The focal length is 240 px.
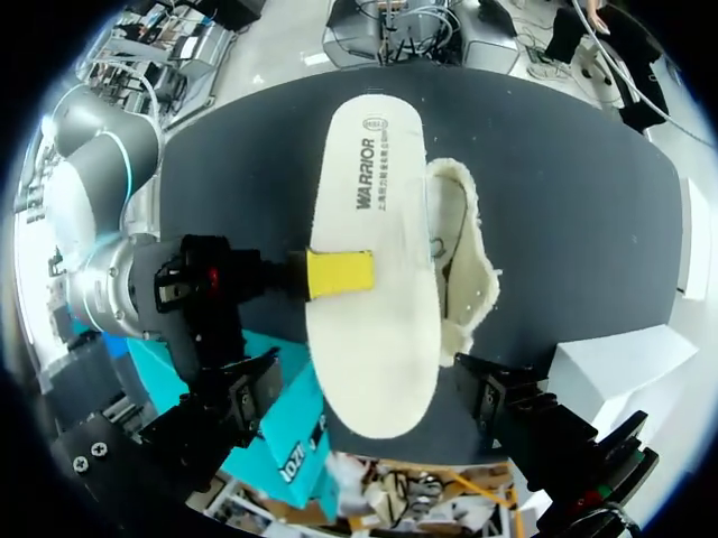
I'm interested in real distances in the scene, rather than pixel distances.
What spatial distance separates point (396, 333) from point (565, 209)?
0.282m

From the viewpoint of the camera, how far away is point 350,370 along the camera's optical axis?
0.143 m

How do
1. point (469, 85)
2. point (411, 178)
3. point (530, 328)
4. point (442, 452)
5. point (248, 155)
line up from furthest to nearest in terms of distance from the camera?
point (442, 452) → point (248, 155) → point (530, 328) → point (469, 85) → point (411, 178)

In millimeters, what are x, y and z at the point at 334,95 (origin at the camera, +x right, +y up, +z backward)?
(-47, 247, -250)

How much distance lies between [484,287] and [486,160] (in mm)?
163

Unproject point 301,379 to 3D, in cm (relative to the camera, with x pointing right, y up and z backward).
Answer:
(-9.1, -13.6, -28.6)

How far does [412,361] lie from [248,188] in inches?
12.84

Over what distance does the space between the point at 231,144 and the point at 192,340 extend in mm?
336

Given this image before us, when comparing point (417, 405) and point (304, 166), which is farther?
point (304, 166)

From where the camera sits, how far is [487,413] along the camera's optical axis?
0.073 metres

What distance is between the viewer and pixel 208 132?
0.986 ft

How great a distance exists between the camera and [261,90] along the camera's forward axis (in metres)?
0.265

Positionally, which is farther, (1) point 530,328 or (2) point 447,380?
(2) point 447,380

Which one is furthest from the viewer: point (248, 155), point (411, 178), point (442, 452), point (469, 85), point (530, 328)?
point (442, 452)

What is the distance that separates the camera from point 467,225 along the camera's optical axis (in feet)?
0.695

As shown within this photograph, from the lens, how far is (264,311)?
348mm

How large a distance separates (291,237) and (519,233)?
29.8cm

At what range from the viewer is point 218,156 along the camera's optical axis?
1.005 ft

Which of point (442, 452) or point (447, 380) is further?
point (442, 452)

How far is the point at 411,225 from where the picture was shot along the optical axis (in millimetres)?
137

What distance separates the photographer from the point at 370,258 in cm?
13.8

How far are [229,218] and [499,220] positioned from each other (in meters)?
0.389

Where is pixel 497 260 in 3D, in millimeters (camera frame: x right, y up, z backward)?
(156, 21, -260)
